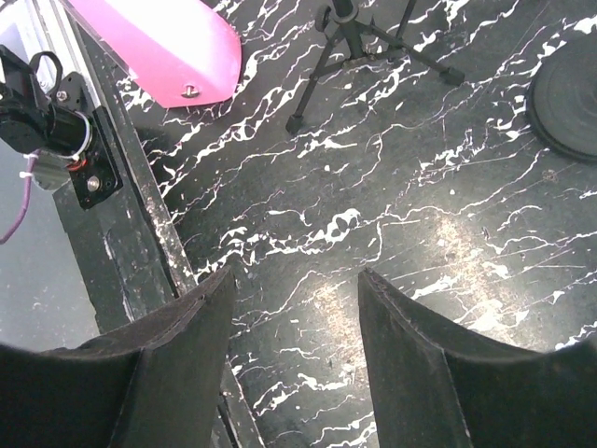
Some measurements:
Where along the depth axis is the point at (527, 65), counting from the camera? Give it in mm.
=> 336 mm from the camera.
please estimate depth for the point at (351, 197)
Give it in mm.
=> Close to 377 mm.
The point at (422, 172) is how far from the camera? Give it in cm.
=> 35.7 cm from the camera.
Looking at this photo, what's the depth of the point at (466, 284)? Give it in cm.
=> It's 33.4 cm away.
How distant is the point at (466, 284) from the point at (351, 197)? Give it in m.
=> Around 0.137 m.
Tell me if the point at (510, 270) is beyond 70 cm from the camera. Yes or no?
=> no
